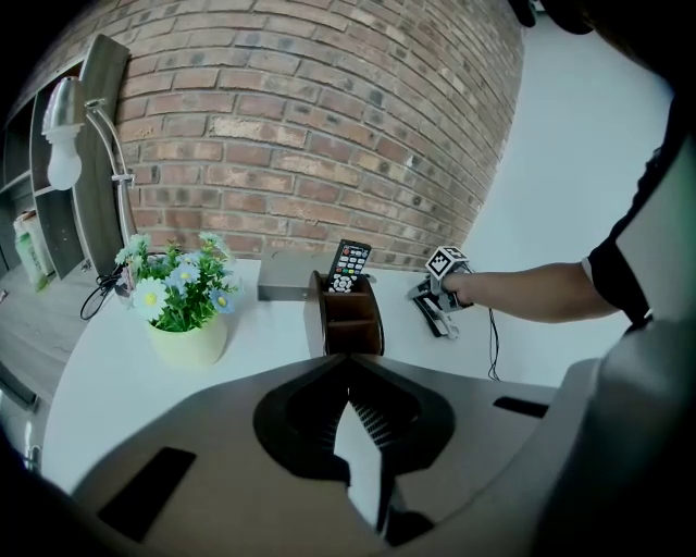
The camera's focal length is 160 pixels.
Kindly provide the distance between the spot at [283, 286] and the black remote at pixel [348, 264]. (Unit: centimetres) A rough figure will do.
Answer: Roughly 17 cm in a straight line.
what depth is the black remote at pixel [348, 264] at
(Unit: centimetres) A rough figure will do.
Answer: Maybe 25 cm.
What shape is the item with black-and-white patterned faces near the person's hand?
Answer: A cube
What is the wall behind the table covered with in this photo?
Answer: The wall is covered with a brick pattern.
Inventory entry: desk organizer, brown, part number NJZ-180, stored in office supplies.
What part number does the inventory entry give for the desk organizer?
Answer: NJZ-180
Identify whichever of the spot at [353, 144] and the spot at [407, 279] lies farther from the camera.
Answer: The farther one is the spot at [407, 279].
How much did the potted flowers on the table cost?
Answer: The photo can't tell us what the potted flowers cost.
